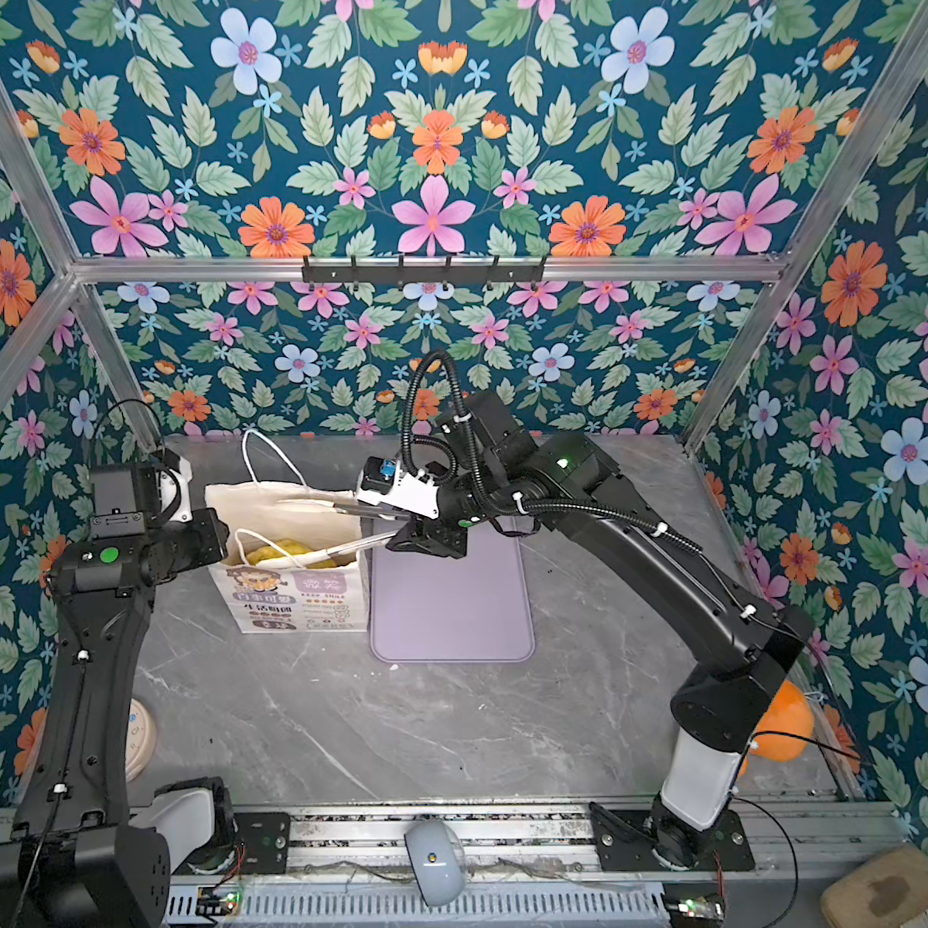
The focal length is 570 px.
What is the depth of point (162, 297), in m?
1.009
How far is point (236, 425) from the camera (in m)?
1.250
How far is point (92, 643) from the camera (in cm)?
45.5
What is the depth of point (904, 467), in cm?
76.0
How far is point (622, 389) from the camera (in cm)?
115.7
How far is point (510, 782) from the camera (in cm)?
81.4
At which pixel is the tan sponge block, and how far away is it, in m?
(892, 887), 0.694 m
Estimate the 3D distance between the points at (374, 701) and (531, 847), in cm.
29.2
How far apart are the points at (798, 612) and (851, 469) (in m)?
0.534
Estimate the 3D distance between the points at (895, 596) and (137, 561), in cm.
96.6
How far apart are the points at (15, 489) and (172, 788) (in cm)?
51.6
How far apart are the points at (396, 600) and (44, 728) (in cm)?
61.6
